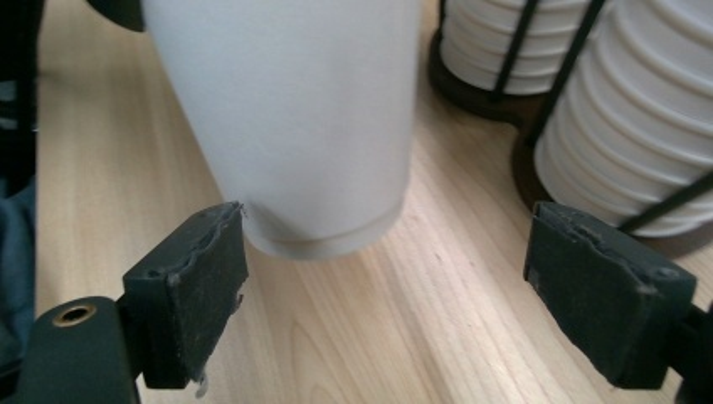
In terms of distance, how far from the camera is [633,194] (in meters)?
0.15

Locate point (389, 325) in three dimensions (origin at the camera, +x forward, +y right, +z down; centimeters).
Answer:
(17.7, 1.6, 6.0)

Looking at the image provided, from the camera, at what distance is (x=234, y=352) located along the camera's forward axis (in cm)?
17.6

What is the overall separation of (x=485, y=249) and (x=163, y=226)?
182mm

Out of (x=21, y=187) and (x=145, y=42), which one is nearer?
(x=21, y=187)

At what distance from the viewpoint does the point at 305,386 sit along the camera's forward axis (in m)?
0.17

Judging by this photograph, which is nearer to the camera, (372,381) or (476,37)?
(372,381)

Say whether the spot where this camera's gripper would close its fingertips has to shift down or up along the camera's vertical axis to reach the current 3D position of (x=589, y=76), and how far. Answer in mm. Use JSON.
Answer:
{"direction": "up", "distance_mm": 57}

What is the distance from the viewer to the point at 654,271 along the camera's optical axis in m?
0.06

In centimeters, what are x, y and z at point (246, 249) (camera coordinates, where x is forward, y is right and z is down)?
(20.2, -6.1, 2.7)

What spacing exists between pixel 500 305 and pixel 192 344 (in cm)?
15.1

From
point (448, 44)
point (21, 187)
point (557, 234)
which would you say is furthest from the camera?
point (21, 187)

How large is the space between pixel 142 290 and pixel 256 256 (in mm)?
140

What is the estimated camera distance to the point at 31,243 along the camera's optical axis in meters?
0.22

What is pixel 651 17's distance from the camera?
0.12m

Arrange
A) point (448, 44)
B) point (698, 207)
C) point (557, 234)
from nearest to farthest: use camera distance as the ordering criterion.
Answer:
point (557, 234)
point (698, 207)
point (448, 44)

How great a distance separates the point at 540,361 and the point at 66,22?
1.444ft

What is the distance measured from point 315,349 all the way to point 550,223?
128 millimetres

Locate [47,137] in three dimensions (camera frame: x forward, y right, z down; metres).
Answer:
(0.257, -0.218, -0.046)

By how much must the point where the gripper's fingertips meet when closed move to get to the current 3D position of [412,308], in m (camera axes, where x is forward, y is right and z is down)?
(0.067, 0.019, 0.046)

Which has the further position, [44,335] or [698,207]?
[698,207]

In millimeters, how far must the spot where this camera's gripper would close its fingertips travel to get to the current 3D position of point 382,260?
85

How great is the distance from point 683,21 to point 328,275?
0.545ft

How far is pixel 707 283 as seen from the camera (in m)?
0.17

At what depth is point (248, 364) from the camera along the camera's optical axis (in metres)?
0.17

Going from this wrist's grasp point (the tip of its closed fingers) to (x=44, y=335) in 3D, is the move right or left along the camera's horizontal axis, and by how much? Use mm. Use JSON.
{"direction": "left", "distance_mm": 58}

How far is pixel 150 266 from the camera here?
64 millimetres
